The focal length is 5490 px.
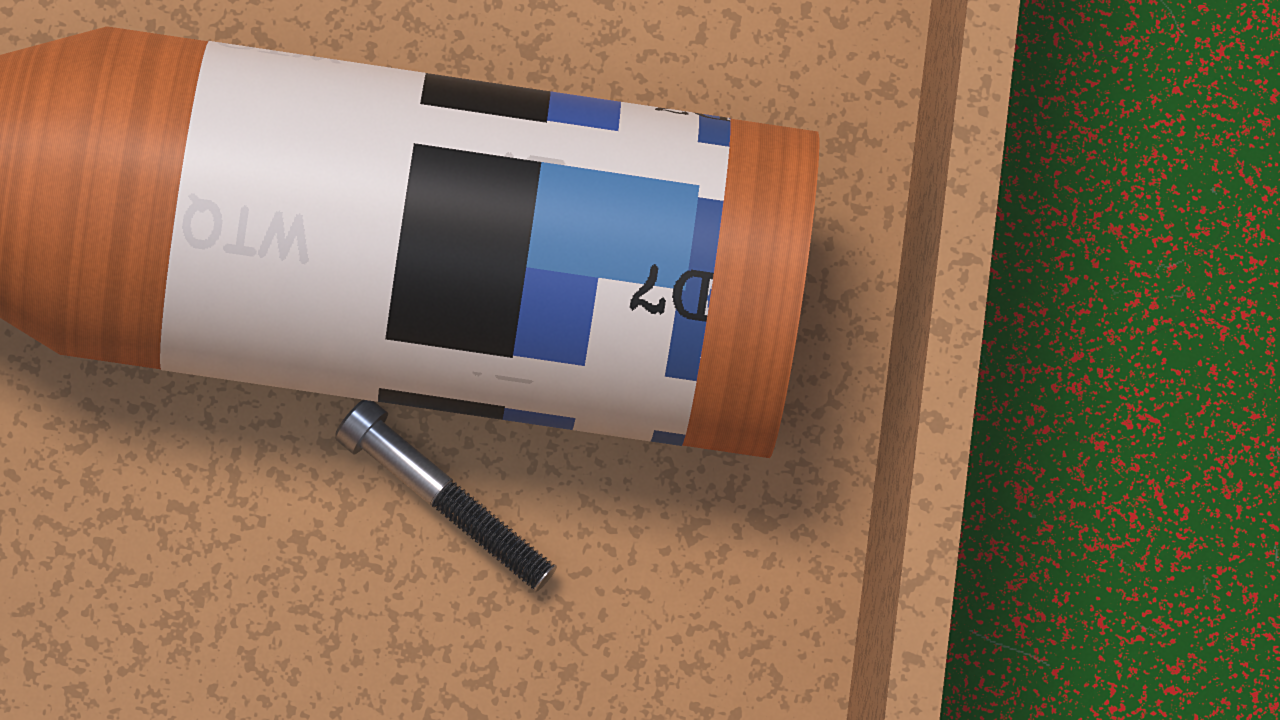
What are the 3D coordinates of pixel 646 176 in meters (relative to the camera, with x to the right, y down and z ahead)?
(0.001, -0.030, 0.903)

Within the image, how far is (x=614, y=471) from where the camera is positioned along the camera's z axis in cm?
94.4

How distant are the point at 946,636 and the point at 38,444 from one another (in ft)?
0.560

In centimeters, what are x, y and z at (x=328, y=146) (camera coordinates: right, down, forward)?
(-5.1, -3.5, 90.0)

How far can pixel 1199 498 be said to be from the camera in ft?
3.129

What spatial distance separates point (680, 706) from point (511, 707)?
0.029m

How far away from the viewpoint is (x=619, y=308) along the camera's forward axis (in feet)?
2.950

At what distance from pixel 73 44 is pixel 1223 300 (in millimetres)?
208

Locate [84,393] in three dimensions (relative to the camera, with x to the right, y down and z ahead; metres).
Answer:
(-0.095, 0.006, 0.941)

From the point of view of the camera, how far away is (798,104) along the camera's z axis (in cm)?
96.9

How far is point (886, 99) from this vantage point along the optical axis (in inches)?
38.22

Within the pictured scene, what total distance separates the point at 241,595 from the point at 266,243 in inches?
2.70

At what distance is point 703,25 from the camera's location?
0.973 m

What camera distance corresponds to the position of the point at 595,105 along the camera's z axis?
0.916 metres

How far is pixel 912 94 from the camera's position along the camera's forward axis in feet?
3.187

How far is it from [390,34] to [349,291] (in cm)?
8.3

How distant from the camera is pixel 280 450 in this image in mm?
940

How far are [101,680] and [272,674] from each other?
0.094ft
